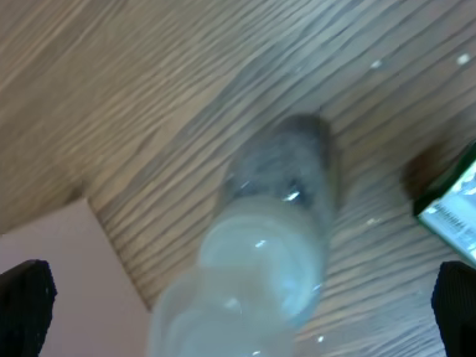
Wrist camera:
Please give the horizontal and the vertical move that line up the jaws with the bottle. Use inches.
left 0.0 inches / down 0.3 inches
For this image, determine the depth of the bottle. Use inches.
3.9 inches
